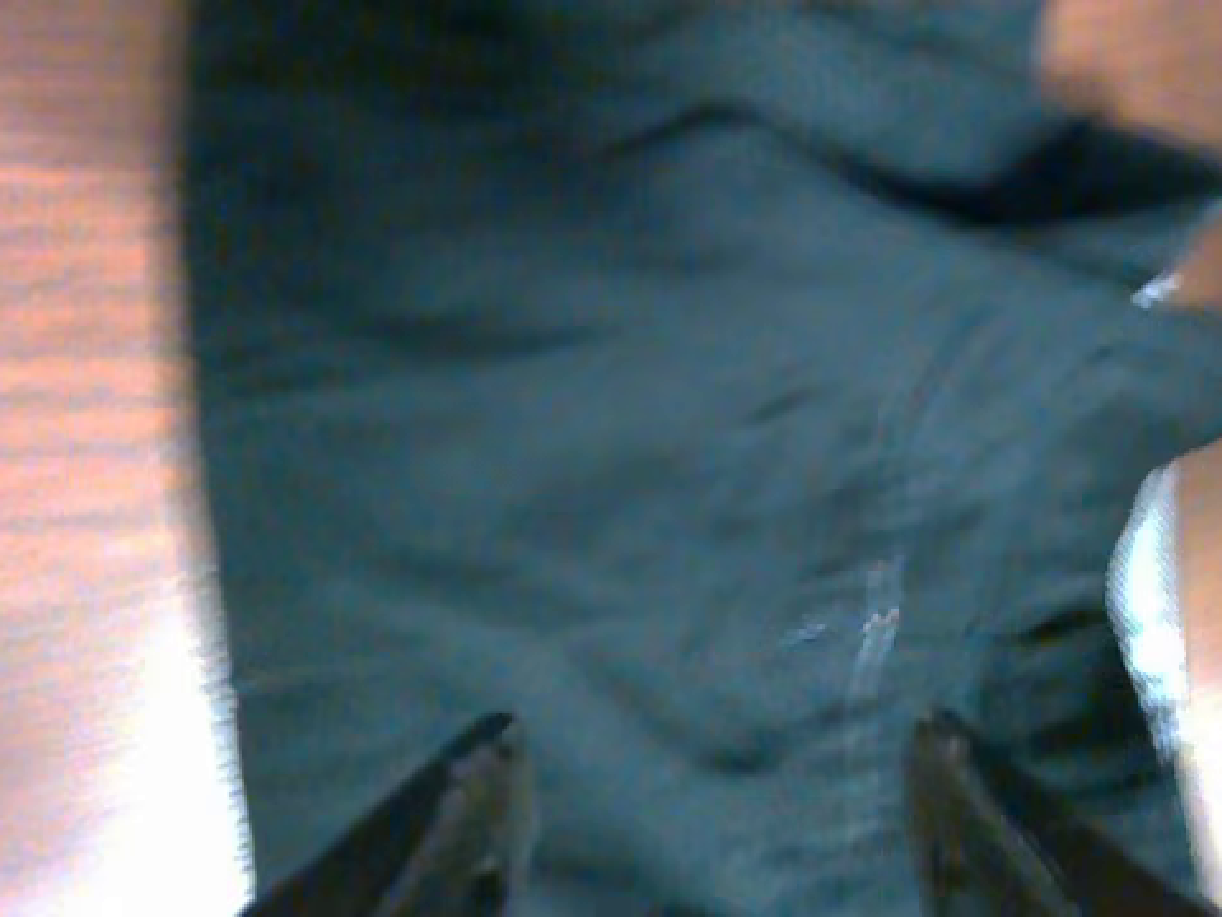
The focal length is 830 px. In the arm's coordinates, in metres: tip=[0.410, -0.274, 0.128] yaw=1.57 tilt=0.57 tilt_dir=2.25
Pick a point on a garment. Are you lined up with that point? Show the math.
Garment: at (701, 398)
Spot straight below the gripper: (488, 540)
Error right in the image ≈ 0.057 m
Error up in the image ≈ 0.035 m
Image right, in the arm's axes = (cos(yaw), sin(yaw)) = (cos(1.57), sin(1.57)) = (0.001, 1.000)
Image up, in the arm's axes = (-sin(yaw), cos(yaw)) = (-1.000, 0.001)
Move = error right × image right + error up × image up = 0.057 × (0.001, 1.000) + 0.035 × (-1.000, 0.001) = (-0.035, 0.057) m
New position = tip + move = (0.410, -0.274) + (-0.035, 0.057) = (0.375, -0.217) m
Distance to move = √((-0.035)² + 0.057²) = 0.067 m
Lined up (within 0.02 m)? 0.067 ≥ 0.02, so no
